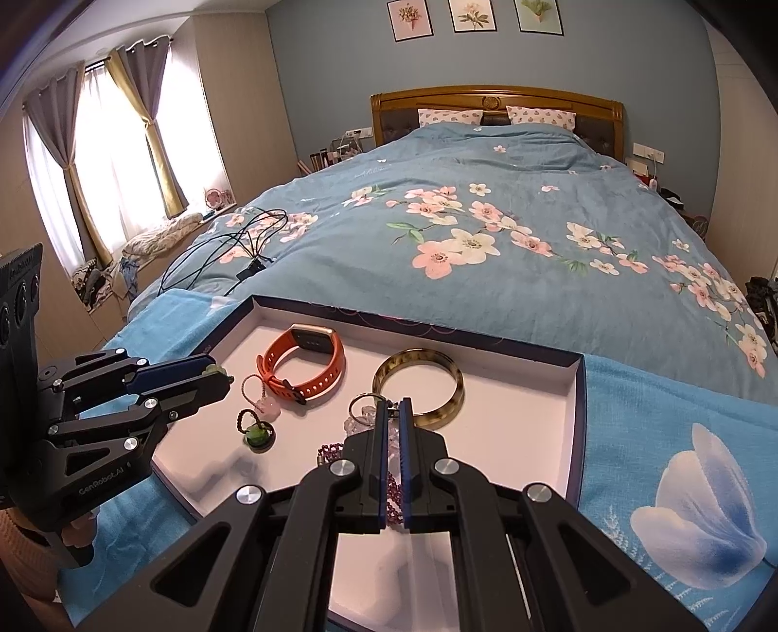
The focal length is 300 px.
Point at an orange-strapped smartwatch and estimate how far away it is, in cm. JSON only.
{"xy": [306, 336], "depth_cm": 23.5}
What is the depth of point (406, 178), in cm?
74.9
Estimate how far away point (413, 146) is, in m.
1.36
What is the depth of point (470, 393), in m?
0.20
